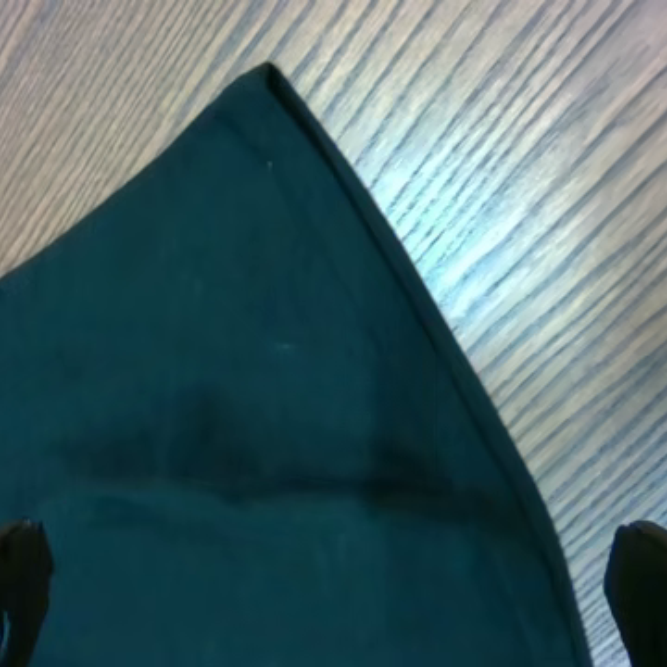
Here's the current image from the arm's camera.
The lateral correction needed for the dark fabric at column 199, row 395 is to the left.
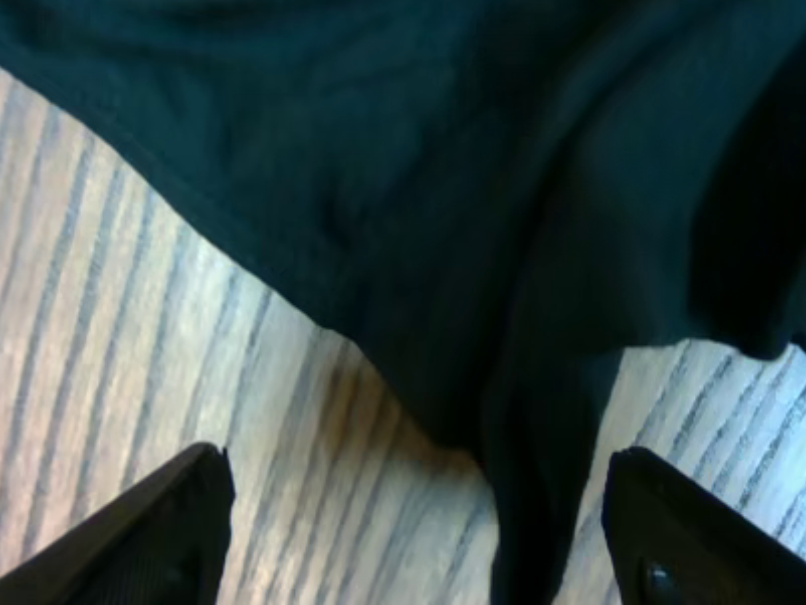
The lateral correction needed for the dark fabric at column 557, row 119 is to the right.
